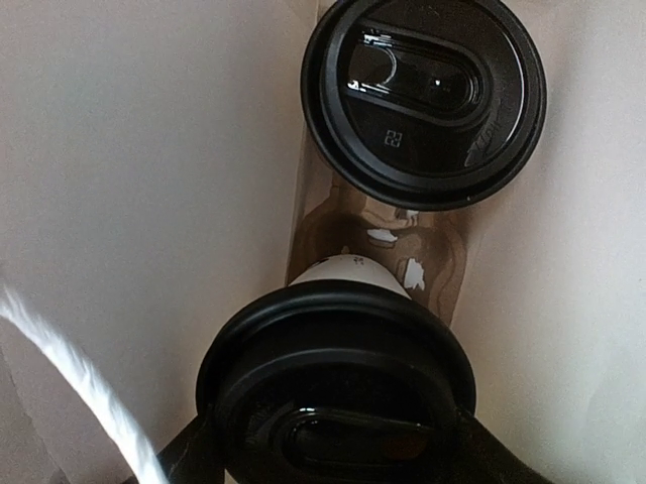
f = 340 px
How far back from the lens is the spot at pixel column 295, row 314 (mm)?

Depth: 85 millimetres.

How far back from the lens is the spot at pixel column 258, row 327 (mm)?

Depth: 85 millimetres.

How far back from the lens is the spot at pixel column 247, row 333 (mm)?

Depth: 86 millimetres.

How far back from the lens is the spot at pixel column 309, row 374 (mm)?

Depth: 75 millimetres.

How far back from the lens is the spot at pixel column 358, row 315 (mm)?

Depth: 84 millimetres.

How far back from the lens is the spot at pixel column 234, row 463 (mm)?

Depth: 78 millimetres.

